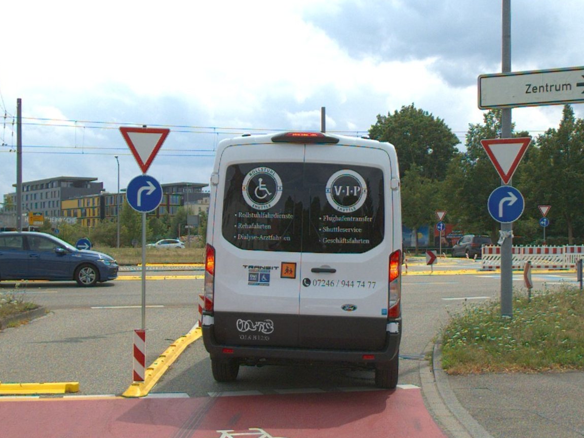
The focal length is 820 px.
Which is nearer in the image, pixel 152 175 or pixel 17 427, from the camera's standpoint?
pixel 17 427

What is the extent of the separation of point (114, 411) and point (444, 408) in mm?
3139

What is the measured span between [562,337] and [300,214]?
5.66 m

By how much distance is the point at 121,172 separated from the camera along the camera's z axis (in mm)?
13486

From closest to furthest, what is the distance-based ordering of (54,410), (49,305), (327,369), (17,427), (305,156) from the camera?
(17,427), (54,410), (305,156), (327,369), (49,305)

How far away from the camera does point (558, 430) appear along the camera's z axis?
6768 millimetres

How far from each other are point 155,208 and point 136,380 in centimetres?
578

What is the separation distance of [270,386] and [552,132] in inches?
2586

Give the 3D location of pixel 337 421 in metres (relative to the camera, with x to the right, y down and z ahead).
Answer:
(0.40, 1.69, 7.16)

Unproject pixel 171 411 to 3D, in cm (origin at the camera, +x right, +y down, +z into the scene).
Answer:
(-107, 163, 727)

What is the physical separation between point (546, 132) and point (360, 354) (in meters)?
66.1

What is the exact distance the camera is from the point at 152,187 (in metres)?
13.5

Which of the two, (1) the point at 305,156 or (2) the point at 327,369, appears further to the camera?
(2) the point at 327,369

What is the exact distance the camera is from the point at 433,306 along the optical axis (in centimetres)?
1857

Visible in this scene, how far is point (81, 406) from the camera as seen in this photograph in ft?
24.6

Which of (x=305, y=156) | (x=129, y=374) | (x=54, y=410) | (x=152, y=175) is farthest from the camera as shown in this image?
(x=152, y=175)

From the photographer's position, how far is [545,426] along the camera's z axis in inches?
269

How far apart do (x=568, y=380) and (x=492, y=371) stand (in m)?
0.90

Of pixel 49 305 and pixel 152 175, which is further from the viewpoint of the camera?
pixel 49 305

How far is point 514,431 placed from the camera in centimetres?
664

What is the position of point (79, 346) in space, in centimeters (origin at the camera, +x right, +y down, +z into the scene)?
(-295, 169, 1135)

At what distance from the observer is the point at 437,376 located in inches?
373

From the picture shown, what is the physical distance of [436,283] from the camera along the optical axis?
26.0 m
